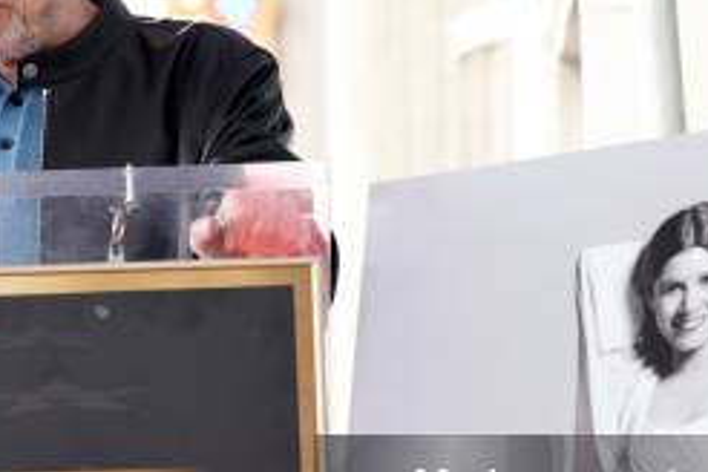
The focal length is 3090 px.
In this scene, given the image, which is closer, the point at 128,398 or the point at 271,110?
the point at 128,398

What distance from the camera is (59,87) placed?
13.1ft

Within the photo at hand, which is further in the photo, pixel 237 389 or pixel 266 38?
pixel 266 38

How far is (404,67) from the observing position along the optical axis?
23.4 m

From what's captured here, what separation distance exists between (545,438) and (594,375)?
0.08 metres

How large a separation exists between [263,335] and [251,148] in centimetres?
63

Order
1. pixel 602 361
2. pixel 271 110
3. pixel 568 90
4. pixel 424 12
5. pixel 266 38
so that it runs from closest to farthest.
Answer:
pixel 602 361 < pixel 271 110 < pixel 568 90 < pixel 424 12 < pixel 266 38

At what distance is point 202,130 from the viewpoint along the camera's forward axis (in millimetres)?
3896

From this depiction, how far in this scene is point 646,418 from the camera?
3.02 m

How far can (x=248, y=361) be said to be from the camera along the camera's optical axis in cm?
319

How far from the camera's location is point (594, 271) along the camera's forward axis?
10.2 feet

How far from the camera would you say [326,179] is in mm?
3240

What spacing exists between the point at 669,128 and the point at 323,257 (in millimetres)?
2226

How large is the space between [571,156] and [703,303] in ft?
0.74

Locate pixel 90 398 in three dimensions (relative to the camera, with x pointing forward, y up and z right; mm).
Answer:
(3175, -167, -271)

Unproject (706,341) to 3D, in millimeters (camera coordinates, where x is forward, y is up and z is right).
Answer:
(2995, -101, 338)

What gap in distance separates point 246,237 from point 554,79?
466 inches

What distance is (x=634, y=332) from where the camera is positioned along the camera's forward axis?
10.0 feet

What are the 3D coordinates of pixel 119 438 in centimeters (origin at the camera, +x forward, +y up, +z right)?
(317, -21, -24)

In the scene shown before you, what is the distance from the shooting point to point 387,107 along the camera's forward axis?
23.9 m

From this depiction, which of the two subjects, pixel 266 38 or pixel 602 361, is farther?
pixel 266 38

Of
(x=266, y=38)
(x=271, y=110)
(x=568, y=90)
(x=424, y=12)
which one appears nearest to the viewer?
(x=271, y=110)

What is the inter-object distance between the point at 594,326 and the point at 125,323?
48 centimetres
